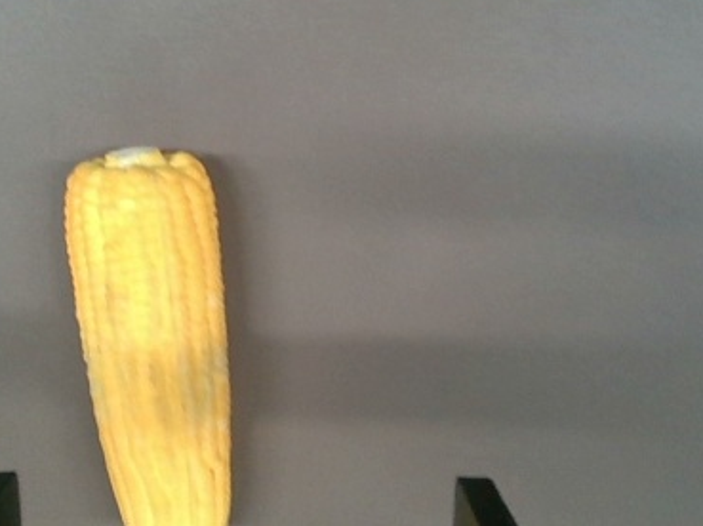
[INFO] the corn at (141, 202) depth along approach from fingertips: 7.9cm
[INFO] the corn lateral side vs the fingertips: Left
